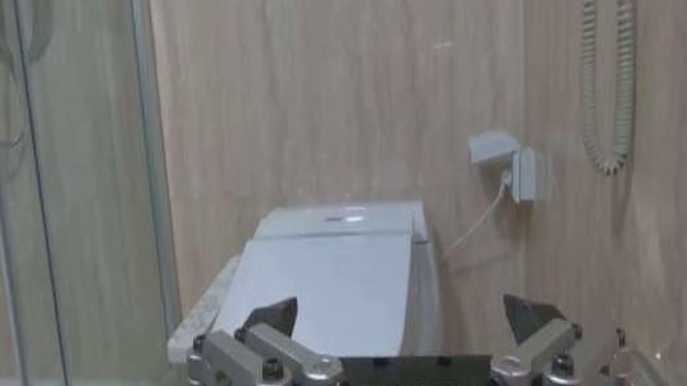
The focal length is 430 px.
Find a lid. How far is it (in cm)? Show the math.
Position in the image: (342, 293)
Edges: (228, 294), (406, 294)
Size in the image = 406 - 228 = 178 px
True size ~ 36.5 cm
Distance from the camera = focal length * true size / size in the image = 430 * 36.5 / 178 = 88.2 cm
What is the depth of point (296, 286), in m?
0.870
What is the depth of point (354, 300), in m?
0.823
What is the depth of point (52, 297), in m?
0.982
